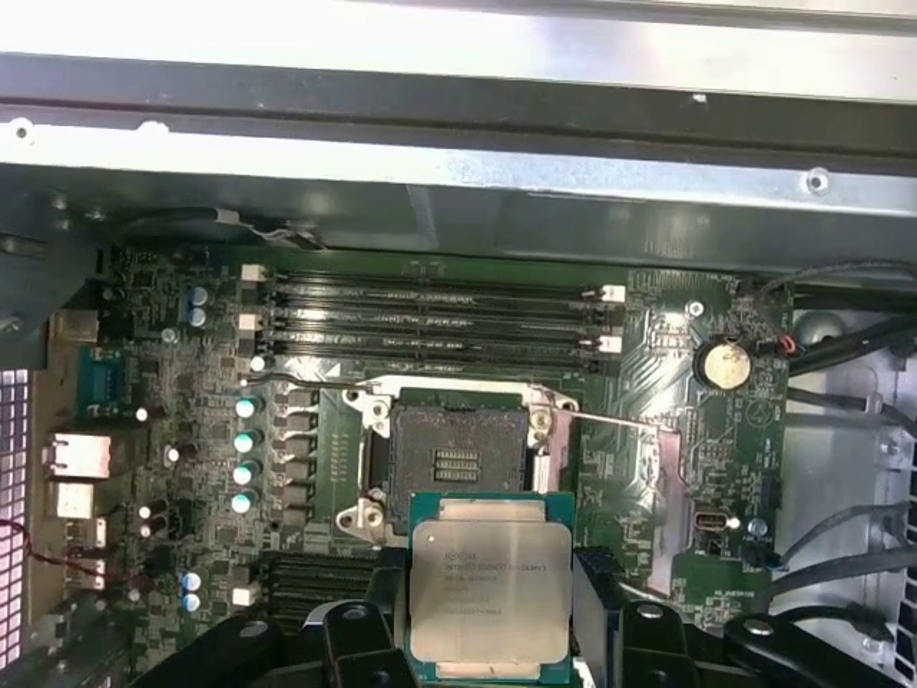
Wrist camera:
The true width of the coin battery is 2.4 cm.
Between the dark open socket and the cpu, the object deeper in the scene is the dark open socket.
